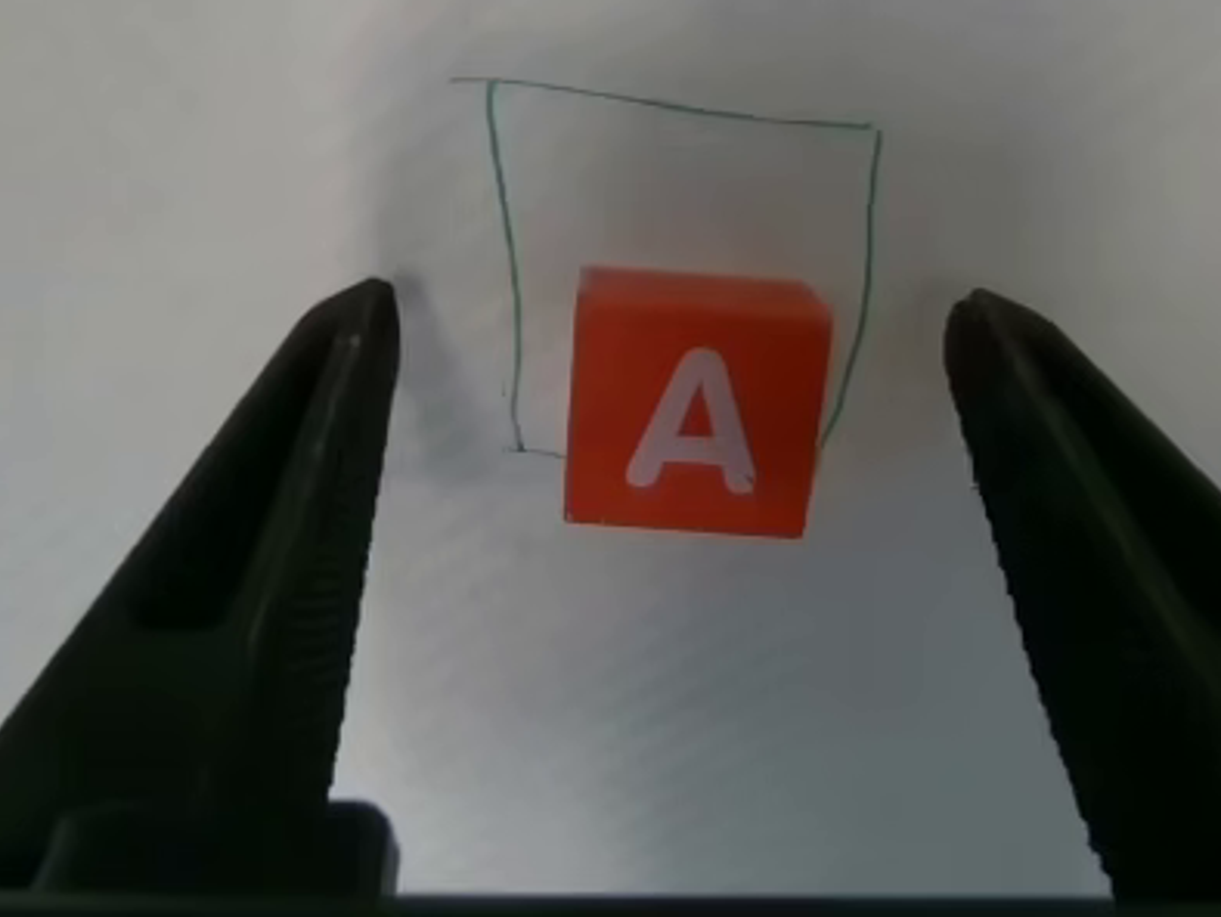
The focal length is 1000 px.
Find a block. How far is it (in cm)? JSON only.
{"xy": [705, 348], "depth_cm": 11.5}
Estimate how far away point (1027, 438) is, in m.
0.10
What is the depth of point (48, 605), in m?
0.15
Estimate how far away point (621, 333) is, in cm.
11.5
